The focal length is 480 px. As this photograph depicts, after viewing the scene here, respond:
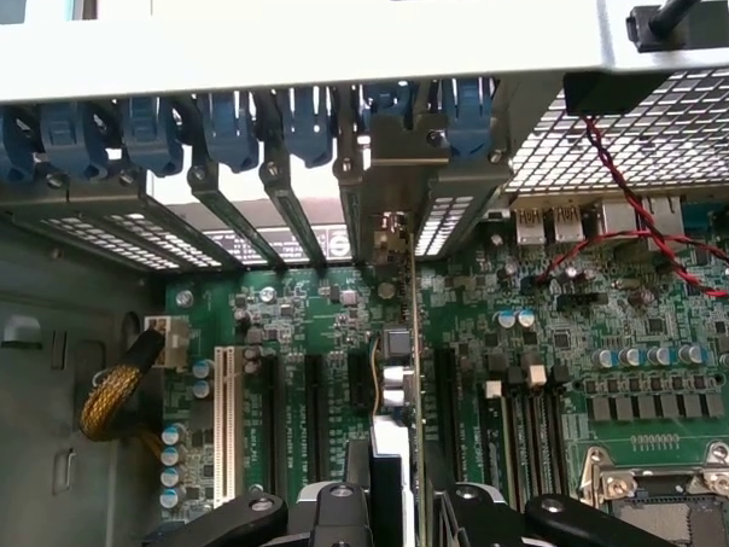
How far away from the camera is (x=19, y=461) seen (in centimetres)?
14.5

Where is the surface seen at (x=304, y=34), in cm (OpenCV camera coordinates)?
(-1.2, -4.7, 9.2)

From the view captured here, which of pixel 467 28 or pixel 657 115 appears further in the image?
pixel 657 115

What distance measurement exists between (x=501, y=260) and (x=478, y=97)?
0.427 ft

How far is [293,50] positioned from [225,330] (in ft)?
0.542

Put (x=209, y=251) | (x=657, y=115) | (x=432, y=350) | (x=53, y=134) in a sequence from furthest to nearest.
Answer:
(x=432, y=350)
(x=209, y=251)
(x=657, y=115)
(x=53, y=134)

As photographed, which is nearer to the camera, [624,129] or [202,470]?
[624,129]

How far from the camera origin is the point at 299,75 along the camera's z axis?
0.092 meters

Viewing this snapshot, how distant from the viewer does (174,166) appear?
126 millimetres

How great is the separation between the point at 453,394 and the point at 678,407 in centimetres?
10.4

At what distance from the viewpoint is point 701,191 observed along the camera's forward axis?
0.697ft

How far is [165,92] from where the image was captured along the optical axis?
9.3cm

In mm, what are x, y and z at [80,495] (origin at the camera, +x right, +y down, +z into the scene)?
(-106, 83, 173)

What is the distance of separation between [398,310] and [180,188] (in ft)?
0.406

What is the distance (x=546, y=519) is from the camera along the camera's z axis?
91mm

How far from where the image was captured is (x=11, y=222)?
0.144m

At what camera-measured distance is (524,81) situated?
11.9cm

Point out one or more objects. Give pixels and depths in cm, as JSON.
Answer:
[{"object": "blue slot clips", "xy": [231, 123], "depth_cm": 11.7}]
